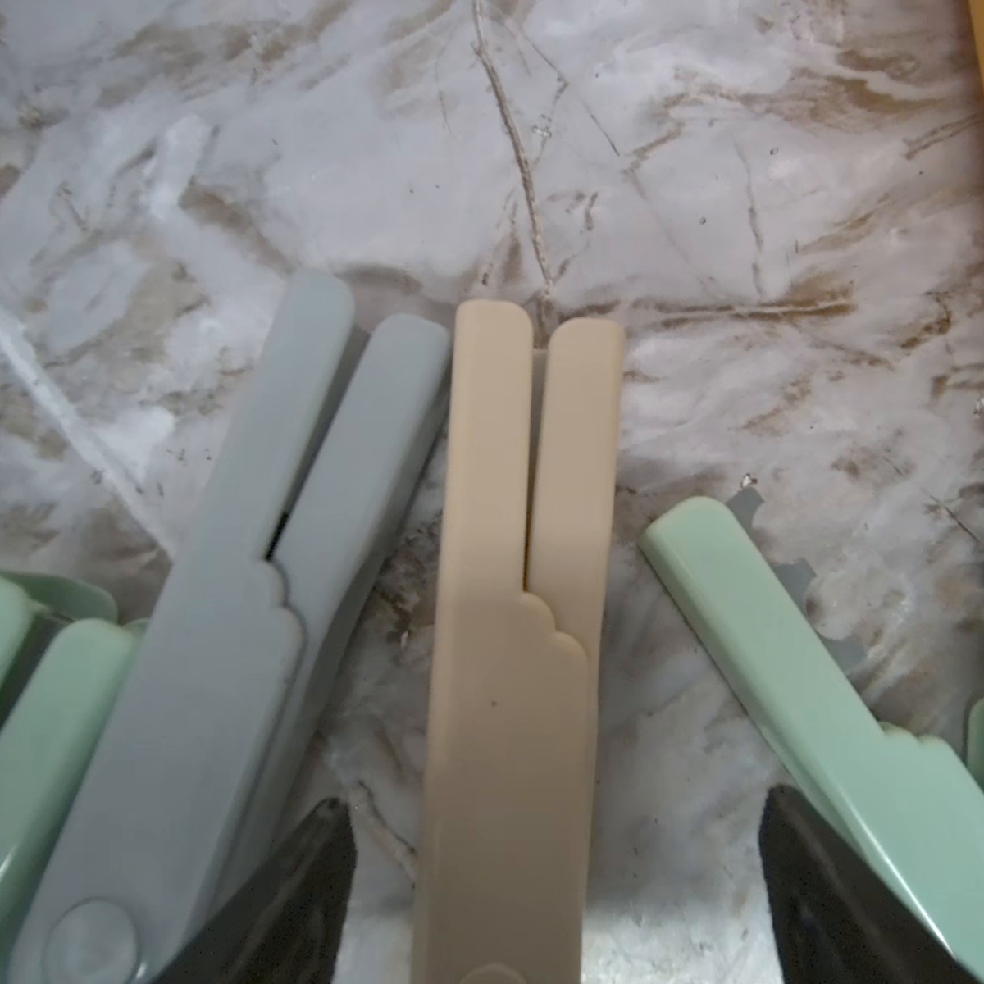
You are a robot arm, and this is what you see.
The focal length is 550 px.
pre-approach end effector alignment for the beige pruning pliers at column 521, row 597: 0.5 cm to the left and 2.7 cm up
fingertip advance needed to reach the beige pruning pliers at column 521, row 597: 2.5 cm
